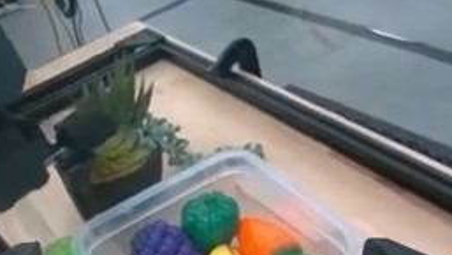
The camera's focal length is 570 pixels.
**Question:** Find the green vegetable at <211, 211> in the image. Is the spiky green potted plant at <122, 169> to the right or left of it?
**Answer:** Left

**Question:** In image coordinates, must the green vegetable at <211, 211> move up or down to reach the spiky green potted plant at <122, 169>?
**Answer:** Up

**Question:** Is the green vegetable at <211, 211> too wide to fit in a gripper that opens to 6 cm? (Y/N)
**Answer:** N

